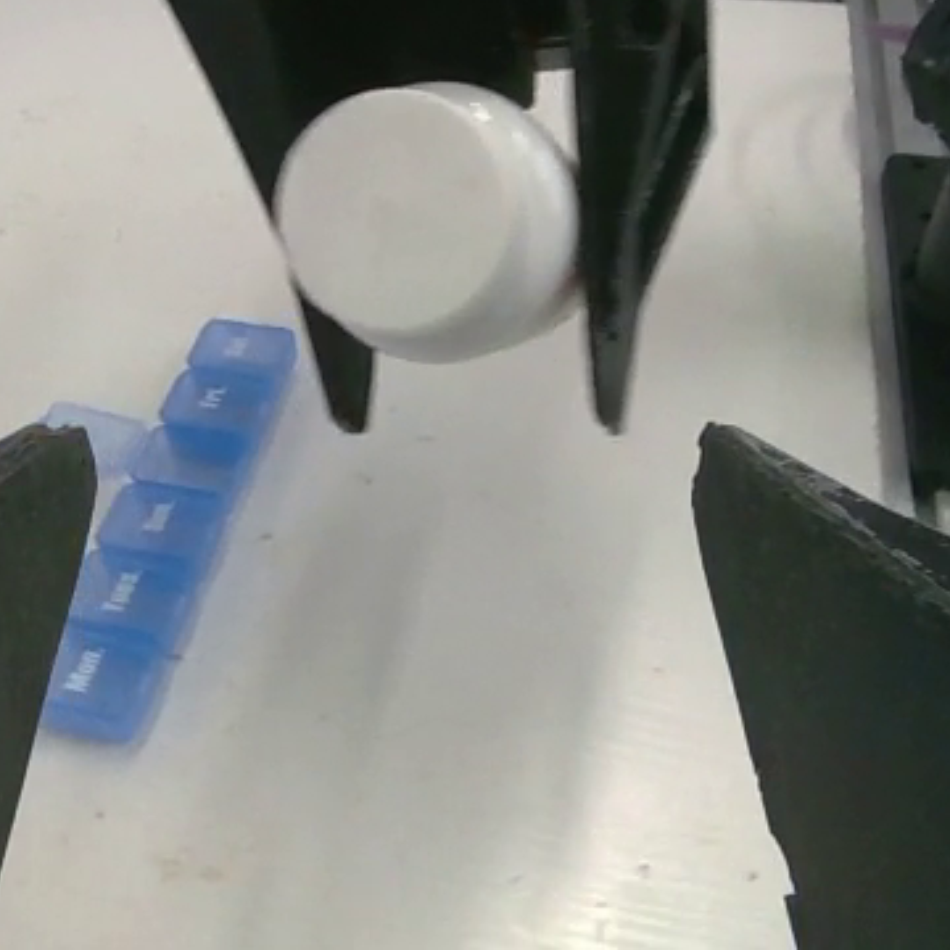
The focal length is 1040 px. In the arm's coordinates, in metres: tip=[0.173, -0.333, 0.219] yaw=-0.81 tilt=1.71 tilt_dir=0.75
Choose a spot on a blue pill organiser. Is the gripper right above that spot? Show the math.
Blue pill organiser: at (154, 552)
Spot straight below the gripper: (450, 927)
Offset right in the picture ≈ -0.095 m
Offset up in the picture ≈ 0.109 m
Picture right, in the arm's axes = (cos(yaw), sin(yaw)) = (cos(-0.81), sin(-0.81)) = (0.689, -0.724)
Picture up, in the arm's axes = (-sin(yaw), cos(yaw)) = (0.724, 0.689)
Move = offset right × picture right + offset up × picture up = -0.095 × (0.689, -0.724) + 0.109 × (0.724, 0.689) = (0.013, 0.144) m
Goal = tip + move = (0.173, -0.333) + (0.013, 0.144) = (0.186, -0.189) m
Length of the move = √(0.013² + 0.144²) = 0.145 m
Lined up (within 0.02 m)? 0.145 ≥ 0.02, so no
